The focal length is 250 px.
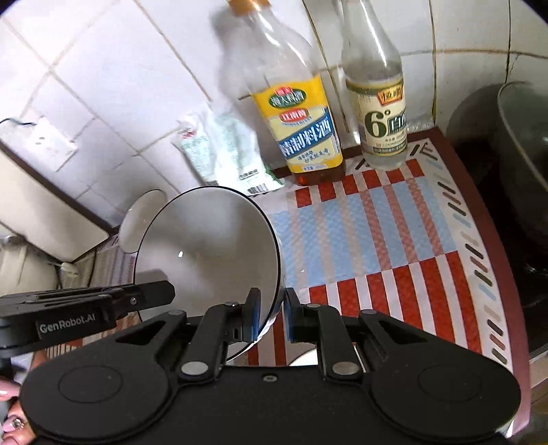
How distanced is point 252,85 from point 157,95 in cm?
13.2

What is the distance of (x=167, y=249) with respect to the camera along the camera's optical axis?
171 millimetres

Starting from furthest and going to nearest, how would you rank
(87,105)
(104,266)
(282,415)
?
1. (104,266)
2. (87,105)
3. (282,415)

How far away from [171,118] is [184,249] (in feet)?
0.739

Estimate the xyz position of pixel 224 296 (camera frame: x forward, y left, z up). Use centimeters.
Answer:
(16.1, 2.9, -3.8)

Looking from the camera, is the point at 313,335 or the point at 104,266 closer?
the point at 313,335

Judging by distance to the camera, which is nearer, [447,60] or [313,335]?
[313,335]

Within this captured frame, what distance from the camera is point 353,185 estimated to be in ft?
1.057

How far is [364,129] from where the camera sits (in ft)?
0.875

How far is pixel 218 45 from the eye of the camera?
0.717 ft

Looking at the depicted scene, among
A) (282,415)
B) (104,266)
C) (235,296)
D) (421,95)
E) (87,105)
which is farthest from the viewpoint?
(104,266)

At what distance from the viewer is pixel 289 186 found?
36.2cm

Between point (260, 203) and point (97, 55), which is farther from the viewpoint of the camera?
point (260, 203)

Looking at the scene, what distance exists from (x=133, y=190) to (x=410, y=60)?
1.602 ft

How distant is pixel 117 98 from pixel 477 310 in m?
0.497

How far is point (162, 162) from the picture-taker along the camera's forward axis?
37.0 cm

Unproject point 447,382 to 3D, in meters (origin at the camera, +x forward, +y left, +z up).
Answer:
(0.043, -0.043, -0.035)

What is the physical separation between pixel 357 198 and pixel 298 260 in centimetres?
11.1

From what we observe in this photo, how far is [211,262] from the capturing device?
0.169 meters

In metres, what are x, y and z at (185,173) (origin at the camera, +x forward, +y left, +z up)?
(0.397, 0.138, 0.107)

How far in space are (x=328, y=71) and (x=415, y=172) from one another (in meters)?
0.173

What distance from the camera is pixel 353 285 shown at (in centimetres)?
26.7

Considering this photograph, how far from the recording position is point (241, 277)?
6.21 inches
